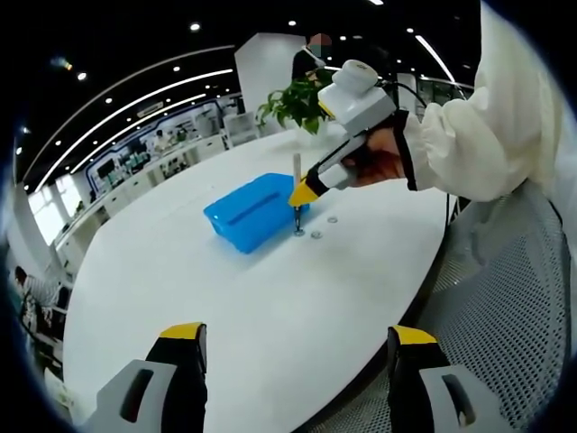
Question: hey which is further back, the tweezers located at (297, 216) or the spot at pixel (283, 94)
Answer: The spot at pixel (283, 94).

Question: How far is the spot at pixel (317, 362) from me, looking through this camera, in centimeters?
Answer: 15 cm.

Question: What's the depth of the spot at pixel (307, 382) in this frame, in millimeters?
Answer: 136 mm.

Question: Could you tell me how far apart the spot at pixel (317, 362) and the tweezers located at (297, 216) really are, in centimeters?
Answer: 20 cm.

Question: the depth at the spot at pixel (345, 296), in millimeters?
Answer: 203 mm.

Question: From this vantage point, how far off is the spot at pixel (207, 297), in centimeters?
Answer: 23 cm.

